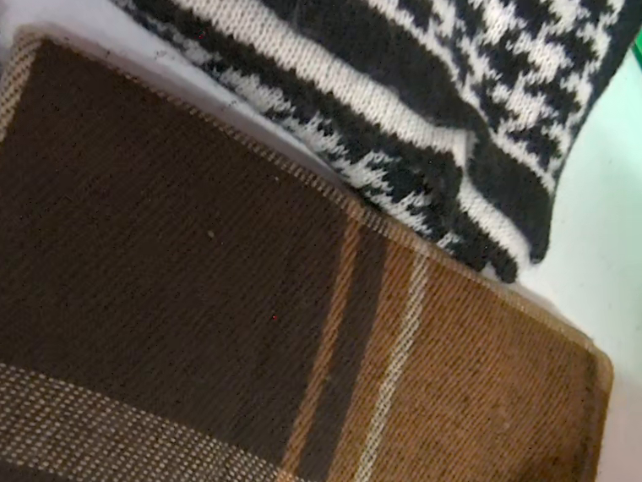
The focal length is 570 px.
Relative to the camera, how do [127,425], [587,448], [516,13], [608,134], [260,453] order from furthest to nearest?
[608,134], [587,448], [516,13], [260,453], [127,425]

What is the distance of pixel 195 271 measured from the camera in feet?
0.530

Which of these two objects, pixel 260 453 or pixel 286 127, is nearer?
pixel 260 453

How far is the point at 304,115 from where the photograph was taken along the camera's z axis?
0.191 meters

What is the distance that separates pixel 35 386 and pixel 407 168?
14.0 cm

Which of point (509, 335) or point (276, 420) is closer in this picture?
point (276, 420)

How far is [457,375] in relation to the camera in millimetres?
214

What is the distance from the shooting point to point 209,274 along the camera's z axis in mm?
164

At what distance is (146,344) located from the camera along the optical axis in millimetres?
152

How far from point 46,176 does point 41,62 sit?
29 millimetres

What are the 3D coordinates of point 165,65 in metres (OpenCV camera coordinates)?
(-0.053, -0.054, 0.191)

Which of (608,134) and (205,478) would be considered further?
(608,134)

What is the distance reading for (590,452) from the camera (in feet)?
0.814

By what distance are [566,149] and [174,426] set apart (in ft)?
0.575

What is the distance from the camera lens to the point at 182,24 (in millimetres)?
157

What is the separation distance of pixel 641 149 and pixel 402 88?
0.217 m

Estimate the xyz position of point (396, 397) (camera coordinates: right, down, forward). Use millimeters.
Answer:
(25, 52, 201)

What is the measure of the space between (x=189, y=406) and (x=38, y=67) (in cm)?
9.6

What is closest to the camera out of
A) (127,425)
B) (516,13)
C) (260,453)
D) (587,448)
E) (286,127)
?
(127,425)

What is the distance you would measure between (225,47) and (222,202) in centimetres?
4.0

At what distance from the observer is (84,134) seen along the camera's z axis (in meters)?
0.149

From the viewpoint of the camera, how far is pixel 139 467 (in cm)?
14.6

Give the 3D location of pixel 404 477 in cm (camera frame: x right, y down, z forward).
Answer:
(2.8, 7.9, 20.0)
